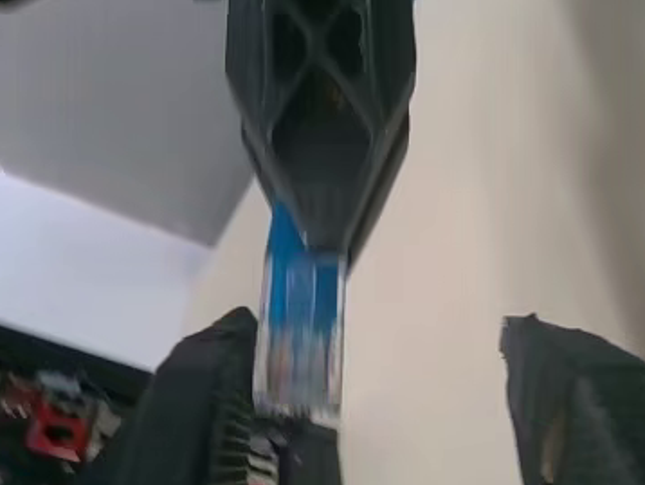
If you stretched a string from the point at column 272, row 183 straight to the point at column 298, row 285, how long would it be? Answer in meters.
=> The real-world distance between the point at column 272, row 183 and the point at column 298, row 285 is approximately 0.015 m.
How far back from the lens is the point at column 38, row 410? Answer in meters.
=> From the viewpoint of this photo, the point at column 38, row 410 is 0.261 m away.
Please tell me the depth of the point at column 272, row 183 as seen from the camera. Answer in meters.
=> The camera's distance to the point at column 272, row 183 comes out to 0.095 m.
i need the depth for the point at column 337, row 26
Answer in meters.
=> The point at column 337, row 26 appears at a camera distance of 0.099 m.
